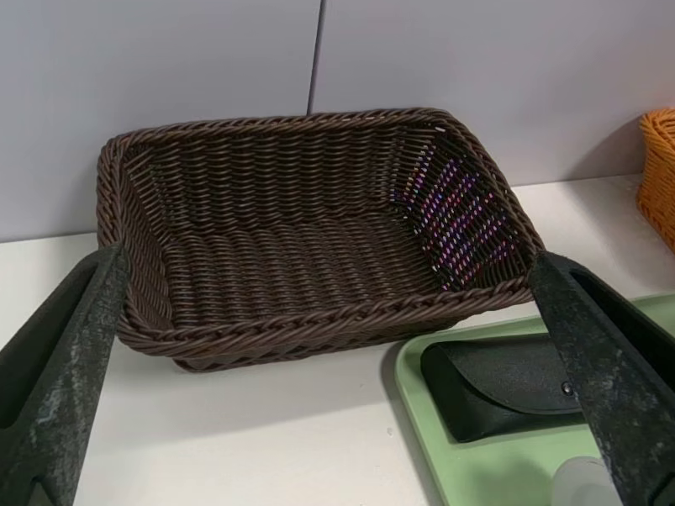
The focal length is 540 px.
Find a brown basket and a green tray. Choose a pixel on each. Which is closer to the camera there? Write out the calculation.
Brown basket: at (324, 232), depth ≈ 49.3 cm
Green tray: at (493, 473), depth ≈ 37.3 cm
Compare the depths: 37.3 < 49.3
Closer: green tray
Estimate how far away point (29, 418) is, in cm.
7.5
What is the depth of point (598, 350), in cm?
9.7
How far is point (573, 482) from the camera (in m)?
0.32
